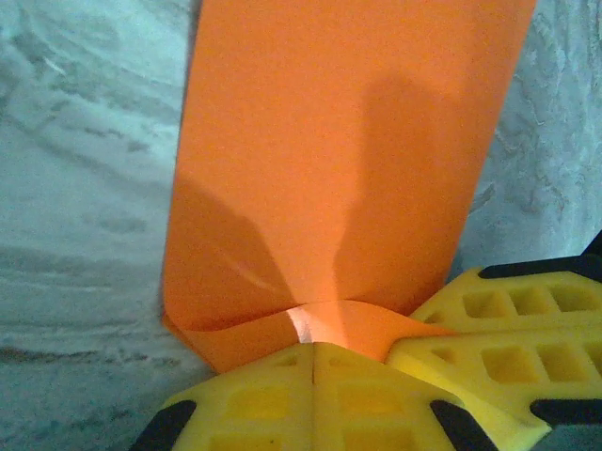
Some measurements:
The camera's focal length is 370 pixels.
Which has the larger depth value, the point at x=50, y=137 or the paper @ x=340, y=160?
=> The paper @ x=340, y=160.
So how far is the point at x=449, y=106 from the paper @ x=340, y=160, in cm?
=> Roughly 4.4 centimeters.
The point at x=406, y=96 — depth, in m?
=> Roughly 0.092 meters.
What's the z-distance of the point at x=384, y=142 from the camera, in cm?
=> Roughly 9.1 centimeters.
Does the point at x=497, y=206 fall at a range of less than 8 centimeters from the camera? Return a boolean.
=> False
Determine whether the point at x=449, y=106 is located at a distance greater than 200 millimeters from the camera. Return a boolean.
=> False
